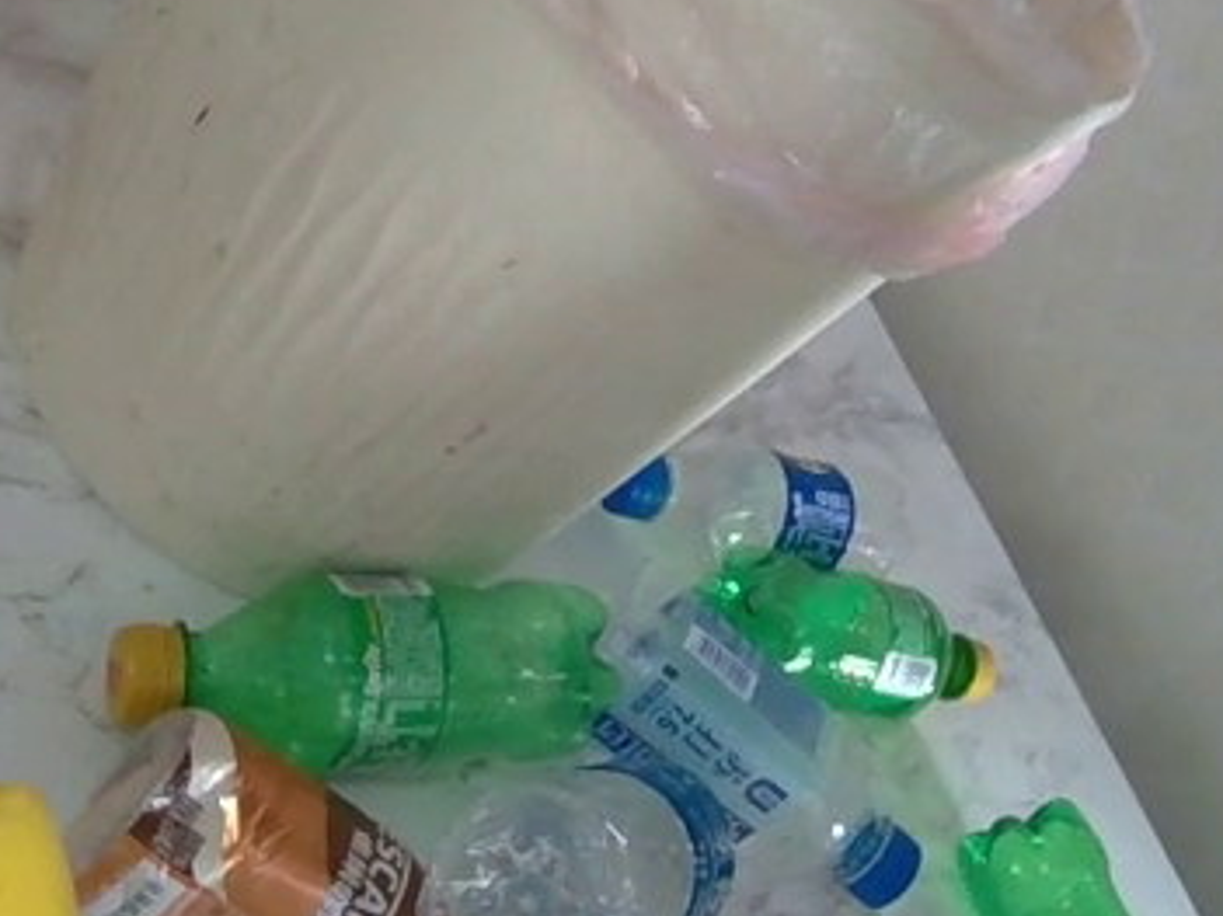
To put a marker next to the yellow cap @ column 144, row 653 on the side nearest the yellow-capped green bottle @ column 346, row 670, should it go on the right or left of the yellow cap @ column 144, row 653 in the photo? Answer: right
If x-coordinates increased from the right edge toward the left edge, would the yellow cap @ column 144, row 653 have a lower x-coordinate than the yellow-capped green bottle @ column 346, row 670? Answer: no
